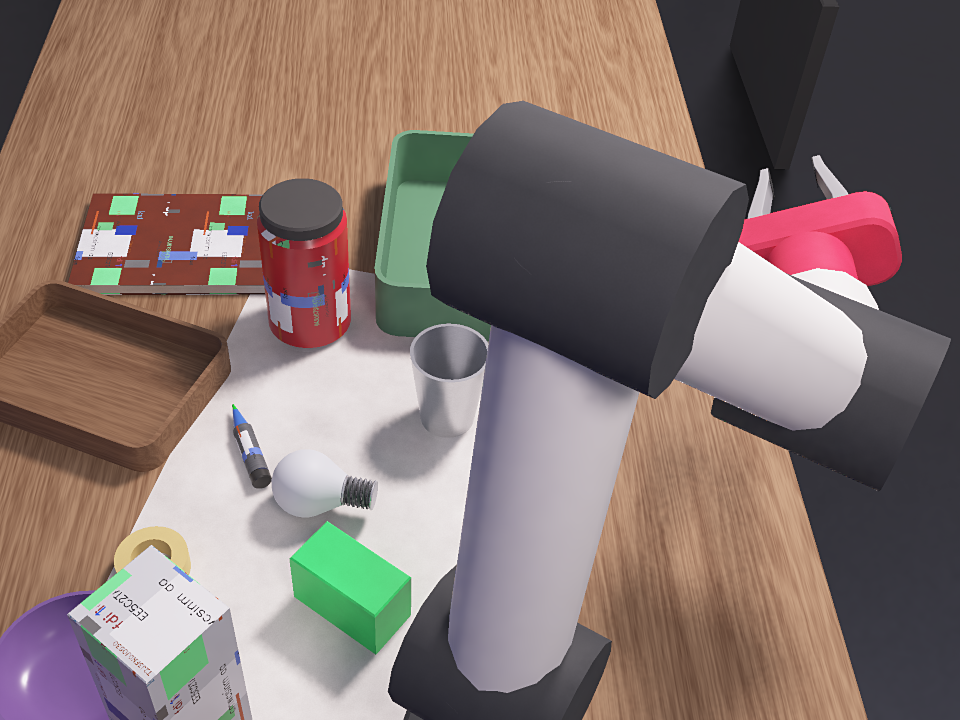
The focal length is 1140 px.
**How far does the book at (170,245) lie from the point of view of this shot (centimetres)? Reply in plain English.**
The camera is separated from the book at (170,245) by 116.6 cm.

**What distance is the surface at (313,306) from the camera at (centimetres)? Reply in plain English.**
The surface at (313,306) sits 104.9 cm from the camera.

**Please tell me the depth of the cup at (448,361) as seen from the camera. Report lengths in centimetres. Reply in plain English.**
By my estimate, the cup at (448,361) is 103.0 cm from the camera.

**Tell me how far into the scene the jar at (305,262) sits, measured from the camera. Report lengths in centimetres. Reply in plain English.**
The jar at (305,262) appears at a camera distance of 100.8 cm.

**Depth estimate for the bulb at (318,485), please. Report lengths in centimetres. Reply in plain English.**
The bulb at (318,485) sits 92.5 cm from the camera.

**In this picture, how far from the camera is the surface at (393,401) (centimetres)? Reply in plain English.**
Measured from the camera, the surface at (393,401) is 105.4 cm away.

